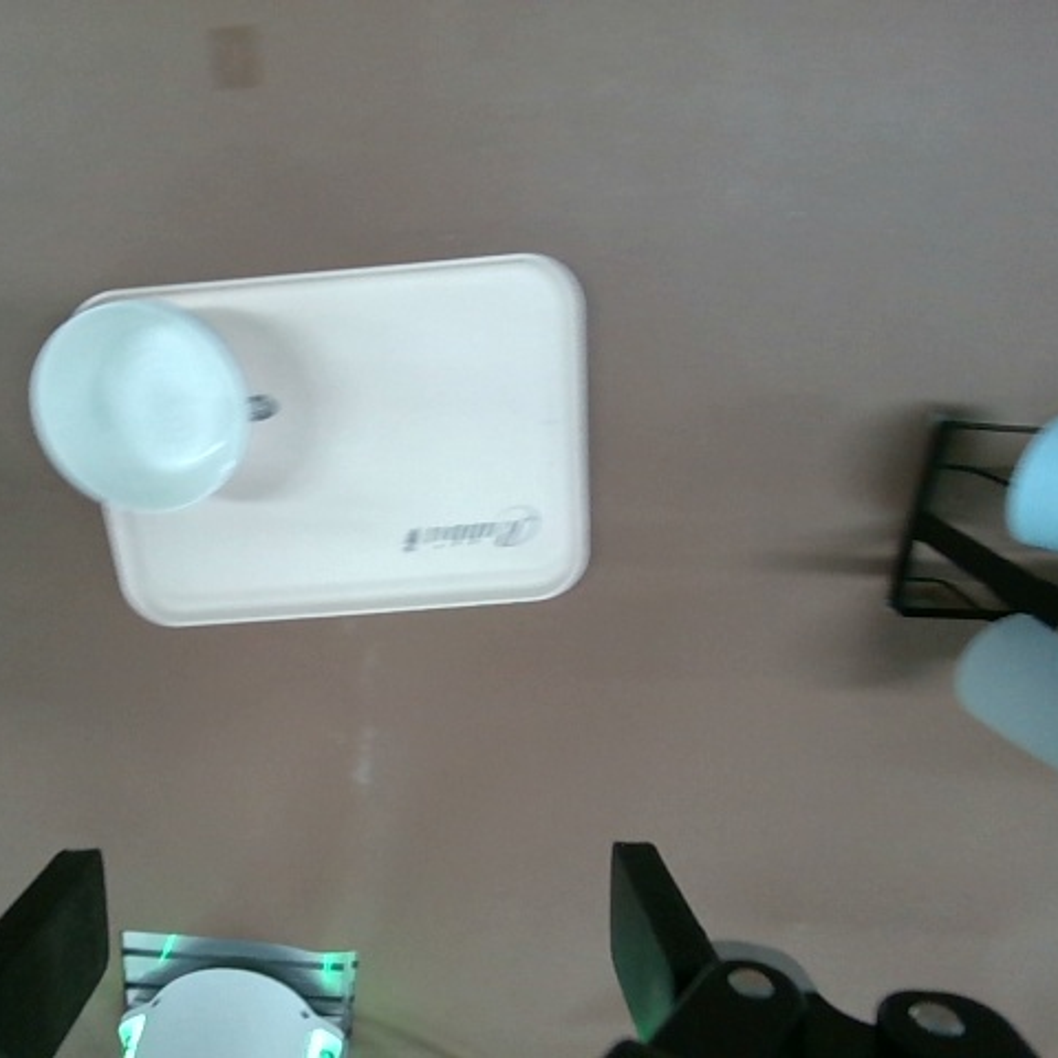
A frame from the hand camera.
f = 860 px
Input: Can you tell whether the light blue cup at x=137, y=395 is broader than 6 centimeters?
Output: yes
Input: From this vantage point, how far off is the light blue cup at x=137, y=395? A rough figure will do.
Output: The light blue cup at x=137, y=395 appears at a camera distance of 51 centimeters.
